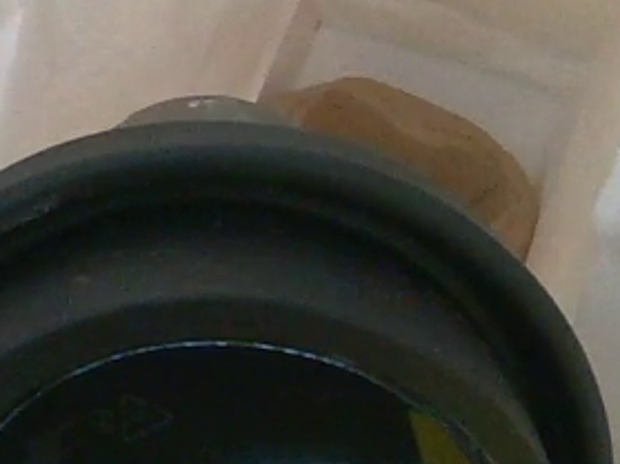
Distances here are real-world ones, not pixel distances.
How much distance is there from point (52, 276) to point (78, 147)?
0.52 inches

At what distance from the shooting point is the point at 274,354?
0.256 ft

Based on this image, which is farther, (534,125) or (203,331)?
(534,125)

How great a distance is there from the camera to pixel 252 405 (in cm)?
7.9

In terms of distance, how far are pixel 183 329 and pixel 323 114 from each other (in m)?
0.290

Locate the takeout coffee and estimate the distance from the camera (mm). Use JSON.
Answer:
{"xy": [207, 360], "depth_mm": 78}

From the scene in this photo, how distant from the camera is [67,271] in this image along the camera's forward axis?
0.078 metres

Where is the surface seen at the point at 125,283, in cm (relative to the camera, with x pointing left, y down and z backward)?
(1.6, 0.4, -7.4)

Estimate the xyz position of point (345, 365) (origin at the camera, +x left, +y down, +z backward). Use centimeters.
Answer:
(-0.3, 1.1, -7.5)

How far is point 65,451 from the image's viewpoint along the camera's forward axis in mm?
79

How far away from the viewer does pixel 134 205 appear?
8.4cm

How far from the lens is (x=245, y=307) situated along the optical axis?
0.072m

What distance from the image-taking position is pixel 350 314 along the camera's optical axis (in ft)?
0.246

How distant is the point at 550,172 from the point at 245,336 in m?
0.310

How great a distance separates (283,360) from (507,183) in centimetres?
27.0

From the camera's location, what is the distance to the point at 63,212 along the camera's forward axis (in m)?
0.083

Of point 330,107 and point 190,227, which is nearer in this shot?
point 190,227

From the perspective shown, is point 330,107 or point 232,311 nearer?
point 232,311
